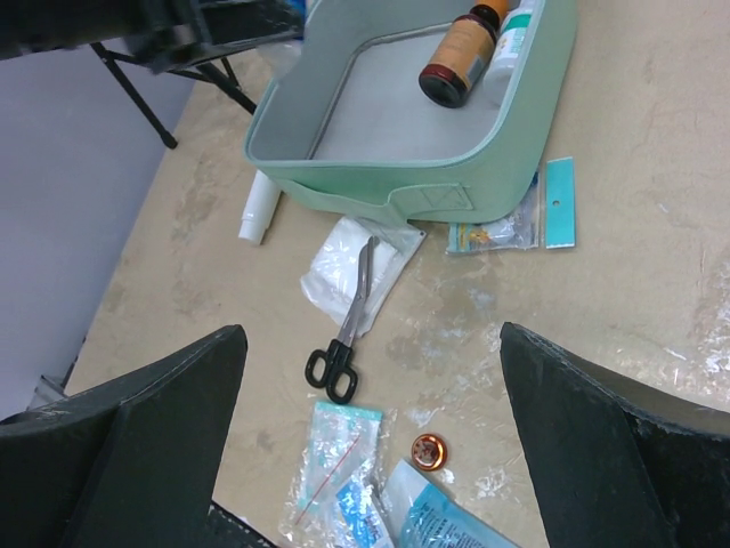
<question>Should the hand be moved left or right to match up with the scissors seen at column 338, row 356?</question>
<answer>Should be left.</answer>
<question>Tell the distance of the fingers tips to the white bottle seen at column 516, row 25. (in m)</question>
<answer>The white bottle seen at column 516, row 25 is 0.315 meters away.</answer>
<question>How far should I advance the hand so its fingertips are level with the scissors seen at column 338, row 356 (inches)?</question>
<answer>Roughly 4.6 inches ahead of the tips.</answer>
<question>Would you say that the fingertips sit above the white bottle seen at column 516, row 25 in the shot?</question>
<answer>No.</answer>
